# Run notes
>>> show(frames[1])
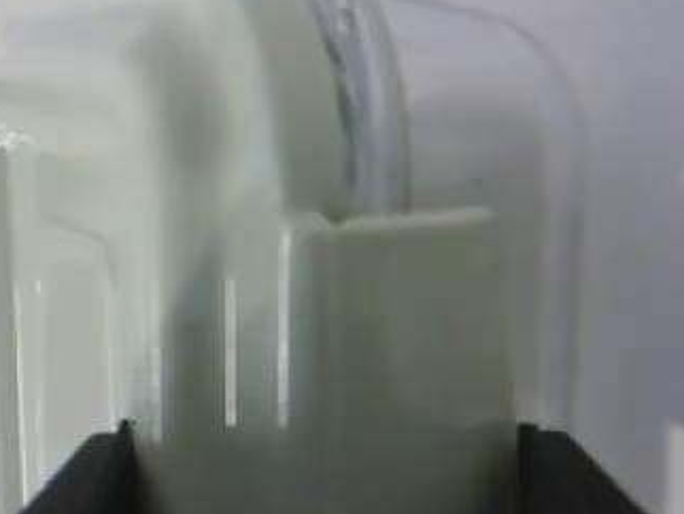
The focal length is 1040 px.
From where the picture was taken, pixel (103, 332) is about 12.8 centimetres away.
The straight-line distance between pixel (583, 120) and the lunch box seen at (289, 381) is 6.4 centimetres.
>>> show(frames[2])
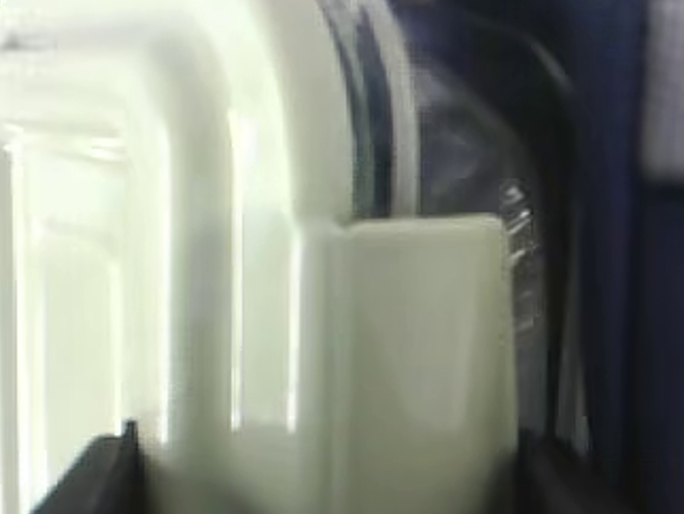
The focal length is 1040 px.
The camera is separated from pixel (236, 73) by 10.1 centimetres.
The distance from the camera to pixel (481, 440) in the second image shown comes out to 10.5 centimetres.
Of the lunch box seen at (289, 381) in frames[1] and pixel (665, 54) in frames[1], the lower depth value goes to the lunch box seen at (289, 381) in frames[1].
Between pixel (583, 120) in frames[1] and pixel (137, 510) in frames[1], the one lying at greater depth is pixel (583, 120) in frames[1].
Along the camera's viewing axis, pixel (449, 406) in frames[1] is 10.4 centimetres out.
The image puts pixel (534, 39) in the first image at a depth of 14.7 centimetres.
